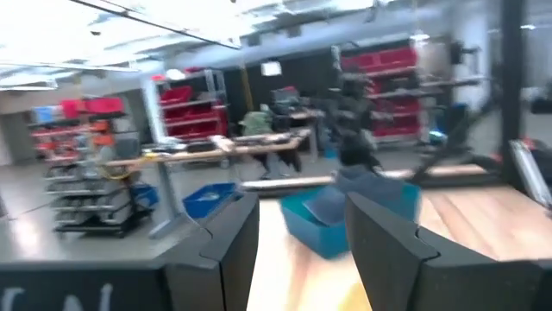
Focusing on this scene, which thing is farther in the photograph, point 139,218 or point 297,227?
point 139,218

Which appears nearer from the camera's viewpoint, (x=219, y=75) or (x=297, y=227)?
(x=297, y=227)

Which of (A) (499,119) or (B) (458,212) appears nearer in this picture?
(B) (458,212)

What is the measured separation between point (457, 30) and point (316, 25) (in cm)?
209.7

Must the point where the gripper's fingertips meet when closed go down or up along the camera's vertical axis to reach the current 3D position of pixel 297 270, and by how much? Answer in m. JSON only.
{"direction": "down", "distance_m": 0.173}

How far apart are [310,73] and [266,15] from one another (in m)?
1.224

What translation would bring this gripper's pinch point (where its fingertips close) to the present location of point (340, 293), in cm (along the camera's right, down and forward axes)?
(8.1, 17.8, 29.7)

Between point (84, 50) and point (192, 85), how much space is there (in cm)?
189.5

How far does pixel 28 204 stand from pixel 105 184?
2.779 metres

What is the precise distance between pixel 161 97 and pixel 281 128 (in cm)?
337.3

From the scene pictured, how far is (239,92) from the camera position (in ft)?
16.555

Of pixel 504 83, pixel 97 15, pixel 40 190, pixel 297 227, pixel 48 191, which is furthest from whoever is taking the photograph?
pixel 40 190

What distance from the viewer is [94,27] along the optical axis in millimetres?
4399

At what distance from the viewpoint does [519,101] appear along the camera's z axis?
0.628 meters

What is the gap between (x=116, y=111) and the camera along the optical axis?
285.6cm

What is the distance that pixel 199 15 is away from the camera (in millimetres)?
4407

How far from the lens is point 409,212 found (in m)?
0.556

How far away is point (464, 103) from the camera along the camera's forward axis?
11.774 feet

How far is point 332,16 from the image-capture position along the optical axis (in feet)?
15.205

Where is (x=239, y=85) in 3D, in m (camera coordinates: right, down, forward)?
(-0.701, -1.299, 5.023)

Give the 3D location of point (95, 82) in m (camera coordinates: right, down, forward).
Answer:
(-3.487, -1.443, 5.271)

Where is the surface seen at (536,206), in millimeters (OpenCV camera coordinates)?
(521, 98, 559)

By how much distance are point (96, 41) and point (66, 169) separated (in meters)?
2.906

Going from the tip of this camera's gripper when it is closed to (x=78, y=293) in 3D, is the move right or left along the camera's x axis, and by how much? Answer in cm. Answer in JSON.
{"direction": "left", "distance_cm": 3.6}

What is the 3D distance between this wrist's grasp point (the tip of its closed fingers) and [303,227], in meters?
0.452

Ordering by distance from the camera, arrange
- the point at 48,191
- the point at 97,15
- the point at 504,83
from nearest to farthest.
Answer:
1. the point at 504,83
2. the point at 48,191
3. the point at 97,15

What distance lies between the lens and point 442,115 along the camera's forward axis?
364.6 cm
